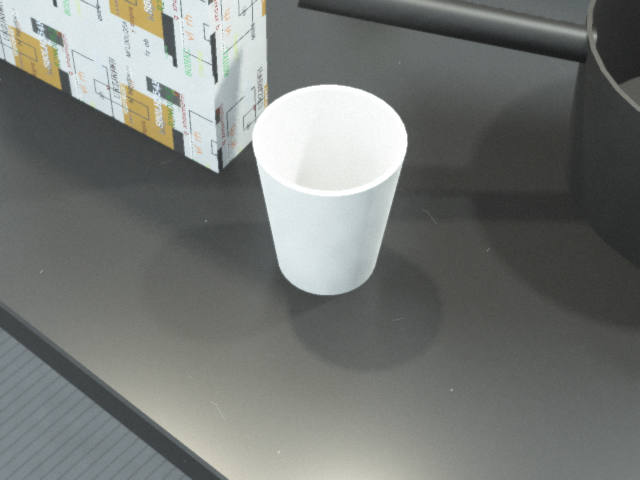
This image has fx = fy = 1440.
Roughly how long would you say the cup is, in cm? Digits only.

12.0

What depth would a depth sensor at the camera report for the cup, in cm? Digits only.

84.9

For my lab report, what is the width of the cup, in cm? Digits only.

7.6

